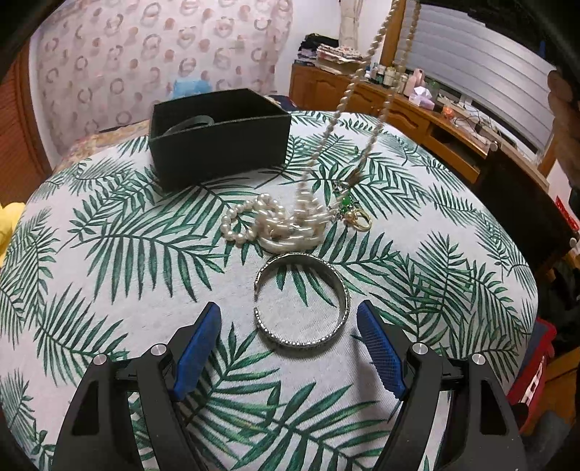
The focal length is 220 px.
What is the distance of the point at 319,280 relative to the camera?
14.6cm

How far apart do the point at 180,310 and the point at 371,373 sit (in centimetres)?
12.0

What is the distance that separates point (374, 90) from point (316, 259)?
148.4cm

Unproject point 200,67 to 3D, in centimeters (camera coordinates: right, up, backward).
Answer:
(-75.7, 152.0, -131.3)

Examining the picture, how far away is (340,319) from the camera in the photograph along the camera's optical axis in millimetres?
129

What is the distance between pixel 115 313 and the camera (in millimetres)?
108

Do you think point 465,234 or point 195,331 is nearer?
point 195,331

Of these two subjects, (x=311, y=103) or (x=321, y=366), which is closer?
(x=321, y=366)

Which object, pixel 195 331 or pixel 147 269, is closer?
pixel 195 331

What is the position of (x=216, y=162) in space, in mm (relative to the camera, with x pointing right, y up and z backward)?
(-66, 75, -182)

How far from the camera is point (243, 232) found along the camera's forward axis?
163 mm

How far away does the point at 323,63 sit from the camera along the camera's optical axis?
134.7 centimetres

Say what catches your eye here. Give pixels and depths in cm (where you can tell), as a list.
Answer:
- pearl necklace (293, 228)
- black box (218, 141): 16.6 cm
- leaf-print table (109, 236): 14.3 cm
- green-stone gold ring (357, 217)
- silver cuff bracelet (305, 297)

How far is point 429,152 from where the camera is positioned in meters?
1.001

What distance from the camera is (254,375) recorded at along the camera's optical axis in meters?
0.104

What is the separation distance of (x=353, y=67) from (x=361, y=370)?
1884 millimetres

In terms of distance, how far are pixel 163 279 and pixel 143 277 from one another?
1.6 cm

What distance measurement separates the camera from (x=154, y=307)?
0.117 metres
